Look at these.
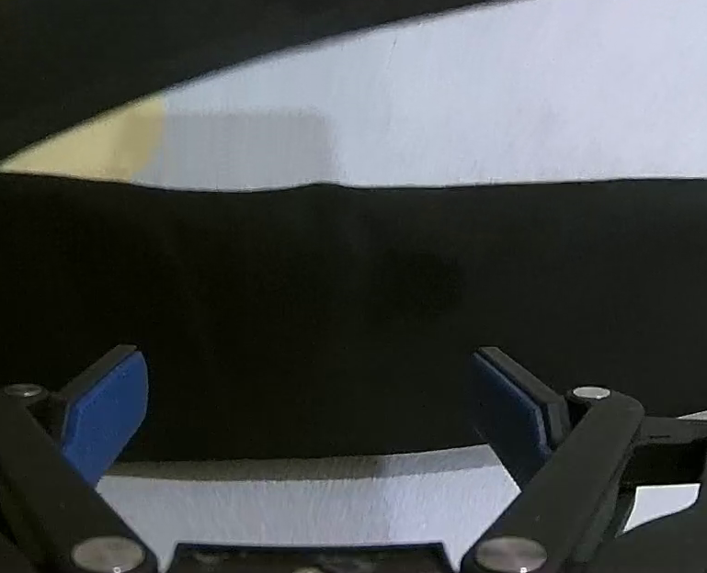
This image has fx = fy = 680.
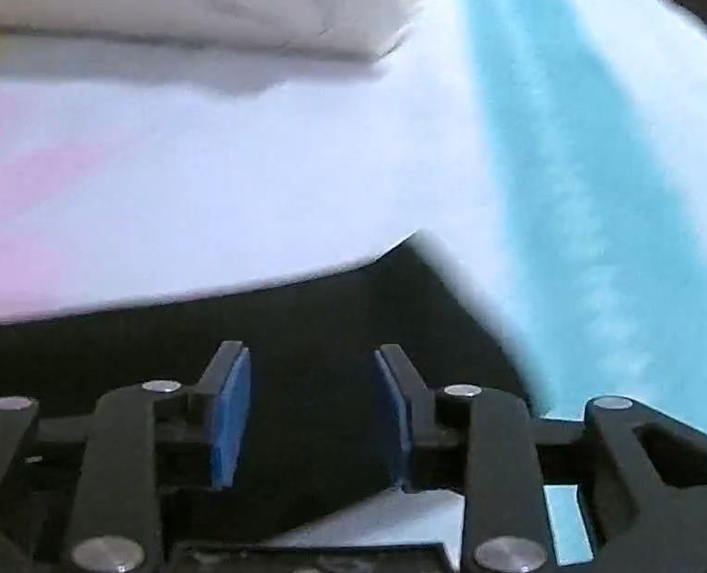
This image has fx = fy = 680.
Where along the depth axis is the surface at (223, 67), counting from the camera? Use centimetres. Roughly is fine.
40

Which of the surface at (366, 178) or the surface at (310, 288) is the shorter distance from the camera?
surface at (310, 288)

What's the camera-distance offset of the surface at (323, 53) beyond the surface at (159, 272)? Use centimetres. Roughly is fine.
16

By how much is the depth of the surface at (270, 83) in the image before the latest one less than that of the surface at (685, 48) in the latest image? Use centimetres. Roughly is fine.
19

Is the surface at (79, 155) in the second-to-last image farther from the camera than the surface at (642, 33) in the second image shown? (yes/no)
No.

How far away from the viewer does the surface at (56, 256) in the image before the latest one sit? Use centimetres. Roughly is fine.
28

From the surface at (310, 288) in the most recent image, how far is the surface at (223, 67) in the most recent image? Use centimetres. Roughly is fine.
20

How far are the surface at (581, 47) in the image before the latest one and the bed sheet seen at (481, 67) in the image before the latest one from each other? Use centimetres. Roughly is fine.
6

